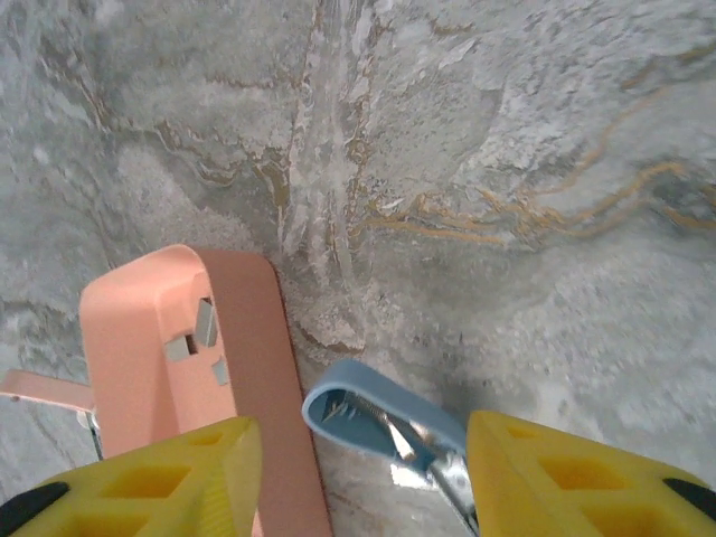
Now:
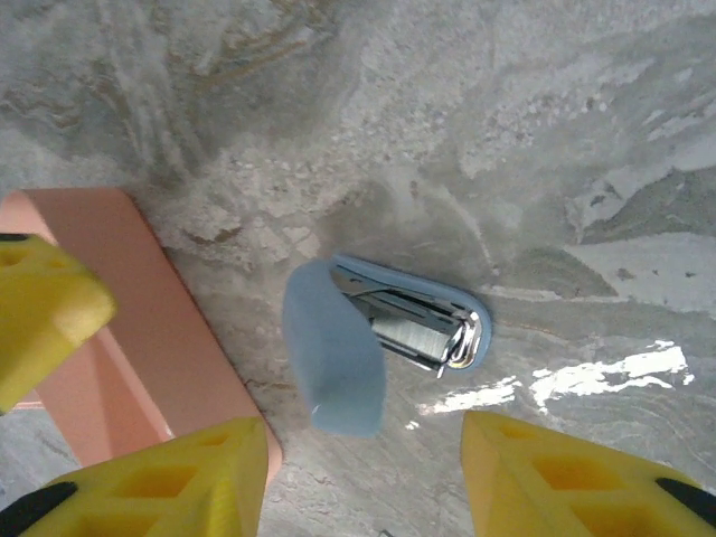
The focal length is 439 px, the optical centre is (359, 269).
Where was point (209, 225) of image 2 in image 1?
[329, 332]
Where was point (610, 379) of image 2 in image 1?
out of view
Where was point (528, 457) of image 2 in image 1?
on the gripper
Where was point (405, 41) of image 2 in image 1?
[606, 292]
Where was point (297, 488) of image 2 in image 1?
out of view
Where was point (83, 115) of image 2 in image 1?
[234, 181]
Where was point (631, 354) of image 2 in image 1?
out of view
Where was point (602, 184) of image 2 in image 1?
out of view
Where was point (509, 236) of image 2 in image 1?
hidden
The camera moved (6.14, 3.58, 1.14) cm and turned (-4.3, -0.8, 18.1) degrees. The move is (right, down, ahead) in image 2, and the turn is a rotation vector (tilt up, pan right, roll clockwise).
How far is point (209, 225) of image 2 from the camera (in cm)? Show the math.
Same point in image 1: (329, 332)
Lens distortion: small
Without the rotation = (329, 332) rotated by (4.3, 0.8, -18.1) degrees = (351, 304)
Parallax in x = 351 - 209 = 142 px
Pixels from centre = 351 - 359 = -8 px
Depth = (focal length * move right - pixels from centre * move ahead) / parallax = (439 * 6.14 - (-8) * 1.14) / 142 = (2695.46 - (-9.12)) / 142 = 2704.58 / 142 = 19.0 cm
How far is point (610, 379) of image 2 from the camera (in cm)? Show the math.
Same point in image 1: out of view, so can't triangulate
Depth by eye: about 11.9 cm
